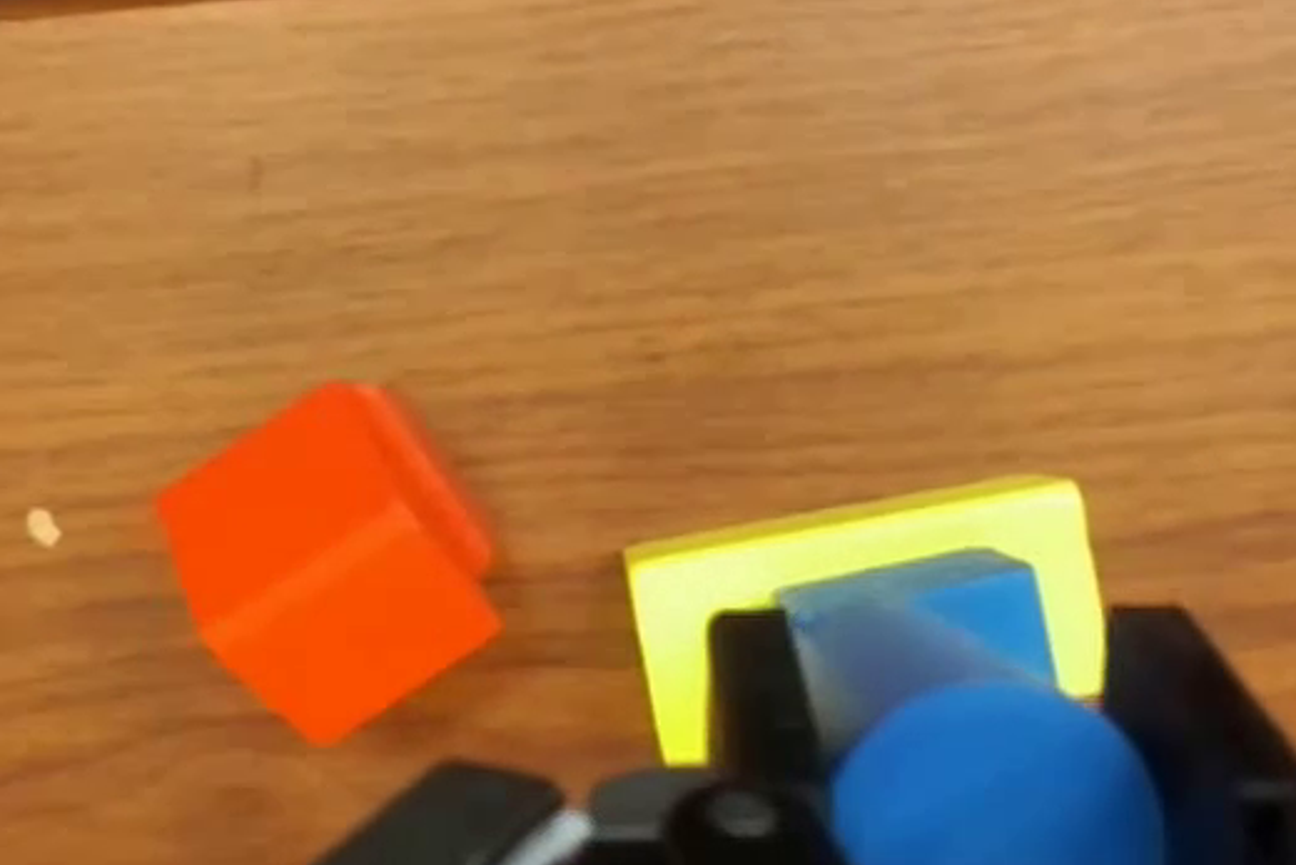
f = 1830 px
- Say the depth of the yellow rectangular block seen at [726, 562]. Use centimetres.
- 24.7 centimetres.
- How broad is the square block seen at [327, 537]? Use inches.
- 1.5 inches.
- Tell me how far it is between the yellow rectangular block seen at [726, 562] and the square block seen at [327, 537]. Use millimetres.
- 54 millimetres.
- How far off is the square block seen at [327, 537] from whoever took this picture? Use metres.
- 0.225 metres.
